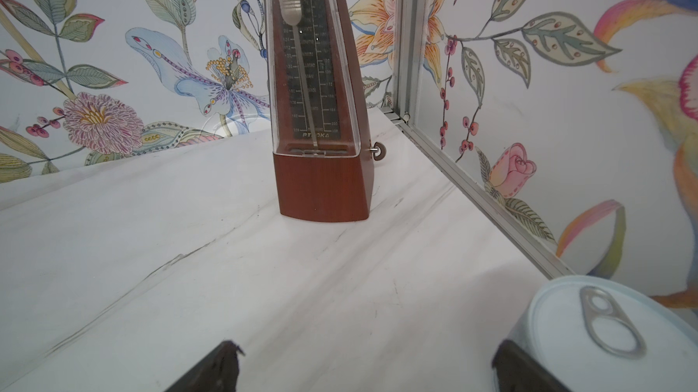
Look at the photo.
The remaining forward travel before the fingers are even with the white pull-tab jar at pixel x=630, y=369 is 0.6 centimeters.
The lateral and vertical move bringing the gripper in line with the white pull-tab jar at pixel x=630, y=369 is 11.3 centimeters to the right and 1.8 centimeters down.
